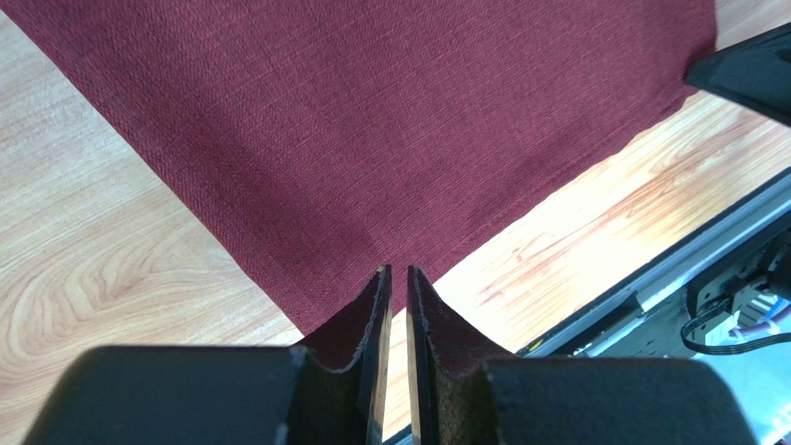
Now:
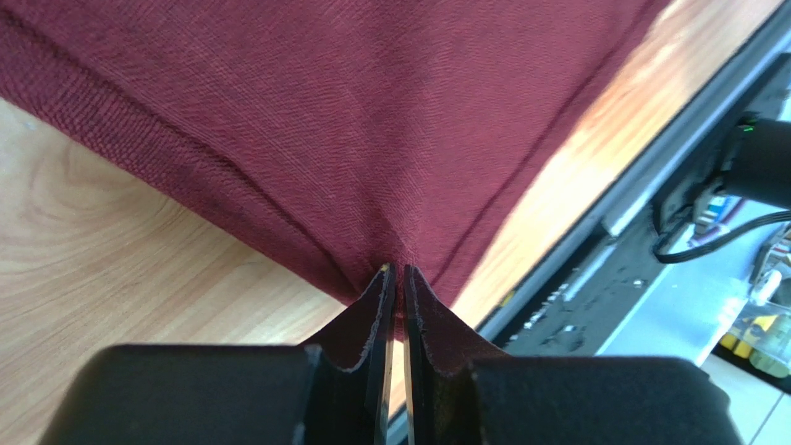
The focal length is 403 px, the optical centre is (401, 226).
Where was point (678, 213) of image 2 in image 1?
[714, 302]
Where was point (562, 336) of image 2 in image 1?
hidden
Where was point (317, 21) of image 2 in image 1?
[427, 134]
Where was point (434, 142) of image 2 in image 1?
[491, 215]
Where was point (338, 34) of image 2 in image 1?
[438, 142]
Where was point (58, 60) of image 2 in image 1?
[285, 150]
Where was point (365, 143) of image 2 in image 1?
[442, 211]
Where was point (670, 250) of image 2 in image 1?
[705, 334]
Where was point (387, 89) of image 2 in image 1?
[464, 177]
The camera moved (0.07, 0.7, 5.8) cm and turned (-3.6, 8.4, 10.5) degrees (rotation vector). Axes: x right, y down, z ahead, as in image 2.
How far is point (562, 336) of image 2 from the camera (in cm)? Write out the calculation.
Same point in image 1: hidden, so can't triangulate
Estimated depth: about 28.1 cm
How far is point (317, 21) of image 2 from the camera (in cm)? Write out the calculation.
Same point in image 1: (427, 134)
Lens distortion: small
Corrected for the turn = (427, 134) rotated by (3.6, -8.4, -10.5) degrees = (348, 109)
Disparity in y = 109 - 21 = 88 px
Pixels from centre = 109 - 226 = -117 px
Depth = (focal length * move down - pixels from centre * move ahead) / disparity = (403 * 0.7 - (-117) * 5.8) / 88 = (282.1 - (-678.6)) / 88 = 960.7 / 88 = 10.9 cm
